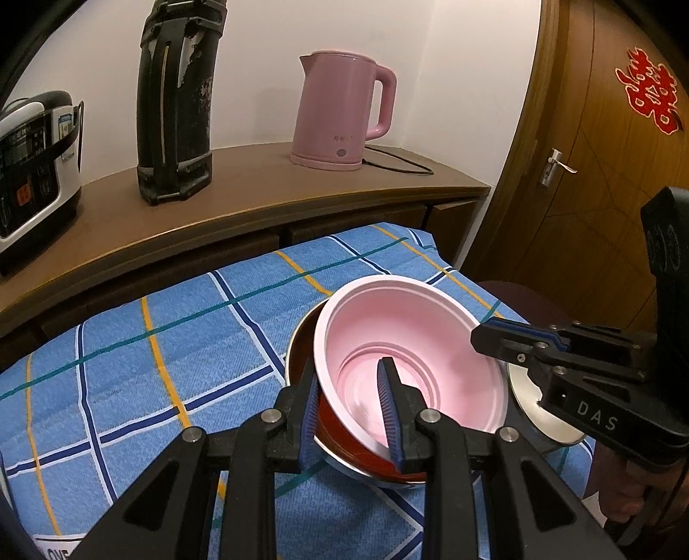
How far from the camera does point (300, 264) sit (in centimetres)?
28.0

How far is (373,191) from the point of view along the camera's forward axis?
0.387 m

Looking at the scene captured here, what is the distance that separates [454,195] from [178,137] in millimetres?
566

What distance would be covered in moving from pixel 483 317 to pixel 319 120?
39.9 centimetres

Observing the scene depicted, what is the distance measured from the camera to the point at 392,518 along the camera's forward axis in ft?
0.379

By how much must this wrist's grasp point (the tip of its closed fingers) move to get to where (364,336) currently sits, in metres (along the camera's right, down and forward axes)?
(0.012, -0.009, 0.040)

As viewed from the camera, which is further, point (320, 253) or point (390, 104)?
point (390, 104)

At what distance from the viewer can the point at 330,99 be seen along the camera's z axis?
1.173 feet

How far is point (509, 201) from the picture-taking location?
67.0 centimetres

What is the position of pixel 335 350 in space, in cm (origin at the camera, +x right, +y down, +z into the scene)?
(-0.7, 3.0, 14.9)

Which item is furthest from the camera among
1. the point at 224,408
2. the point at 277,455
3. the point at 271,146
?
the point at 271,146

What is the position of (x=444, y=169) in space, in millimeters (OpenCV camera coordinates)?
(304, -396, 719)

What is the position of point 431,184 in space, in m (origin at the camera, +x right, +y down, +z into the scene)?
(0.177, -0.235, 0.502)

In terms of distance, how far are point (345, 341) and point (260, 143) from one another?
63.7 cm

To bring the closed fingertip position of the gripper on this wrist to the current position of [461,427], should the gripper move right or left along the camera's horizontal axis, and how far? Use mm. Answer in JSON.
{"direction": "right", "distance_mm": 36}

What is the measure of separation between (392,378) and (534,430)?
119 millimetres

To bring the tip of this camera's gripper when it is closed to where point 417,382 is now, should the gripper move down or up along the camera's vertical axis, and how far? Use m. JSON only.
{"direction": "down", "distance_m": 0.024}

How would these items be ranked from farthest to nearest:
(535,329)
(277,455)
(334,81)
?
(334,81), (535,329), (277,455)

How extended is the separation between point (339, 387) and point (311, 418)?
0.067 m

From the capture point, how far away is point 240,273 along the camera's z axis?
250 millimetres

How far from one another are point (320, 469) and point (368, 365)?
0.076 m

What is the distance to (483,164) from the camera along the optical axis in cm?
69.4

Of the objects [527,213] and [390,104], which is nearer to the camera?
[390,104]

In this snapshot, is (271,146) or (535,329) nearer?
(535,329)

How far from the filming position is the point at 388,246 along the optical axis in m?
0.347

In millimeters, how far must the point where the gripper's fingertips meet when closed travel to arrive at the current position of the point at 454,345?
79

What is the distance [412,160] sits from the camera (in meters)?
0.688
